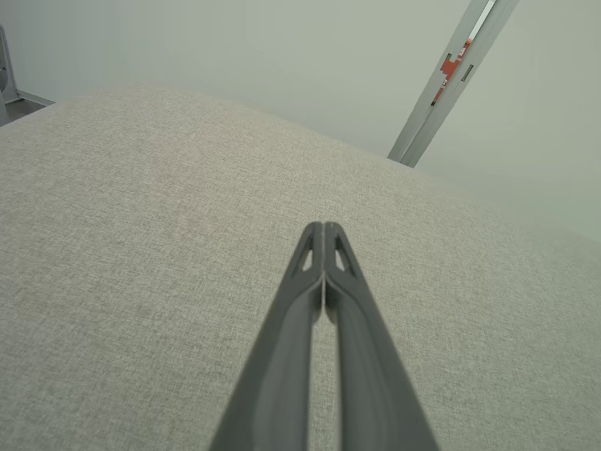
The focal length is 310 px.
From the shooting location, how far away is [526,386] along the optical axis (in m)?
0.210

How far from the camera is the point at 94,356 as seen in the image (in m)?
0.158

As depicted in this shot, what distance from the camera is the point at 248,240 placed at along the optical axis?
0.233 m

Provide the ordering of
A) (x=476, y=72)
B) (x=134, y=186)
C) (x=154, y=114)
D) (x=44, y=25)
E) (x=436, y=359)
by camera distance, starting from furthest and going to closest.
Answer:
(x=44, y=25) → (x=476, y=72) → (x=154, y=114) → (x=134, y=186) → (x=436, y=359)

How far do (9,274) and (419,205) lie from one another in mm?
354

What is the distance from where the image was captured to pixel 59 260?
0.611 feet

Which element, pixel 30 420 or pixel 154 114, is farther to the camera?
pixel 154 114

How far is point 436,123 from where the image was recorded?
68.6 cm

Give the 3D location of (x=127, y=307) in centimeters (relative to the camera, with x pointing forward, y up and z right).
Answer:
(17.8, -4.7, -9.8)

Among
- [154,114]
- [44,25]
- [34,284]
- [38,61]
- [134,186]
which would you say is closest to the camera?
[34,284]

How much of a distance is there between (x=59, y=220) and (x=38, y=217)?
0.52 inches

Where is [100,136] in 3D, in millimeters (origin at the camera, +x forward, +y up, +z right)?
(285, 83, -186)

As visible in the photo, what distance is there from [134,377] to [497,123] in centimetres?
79.7

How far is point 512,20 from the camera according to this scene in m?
0.540

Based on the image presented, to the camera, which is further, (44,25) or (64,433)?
(44,25)

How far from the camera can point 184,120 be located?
34.5cm

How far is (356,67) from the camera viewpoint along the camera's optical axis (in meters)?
0.636

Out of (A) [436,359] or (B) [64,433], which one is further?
(A) [436,359]

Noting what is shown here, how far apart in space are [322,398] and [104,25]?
2.784ft

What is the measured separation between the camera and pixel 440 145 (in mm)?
716

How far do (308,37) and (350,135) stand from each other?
23.2cm

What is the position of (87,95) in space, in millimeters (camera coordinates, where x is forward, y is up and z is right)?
(355, 153, -249)

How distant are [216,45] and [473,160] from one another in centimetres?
65.8
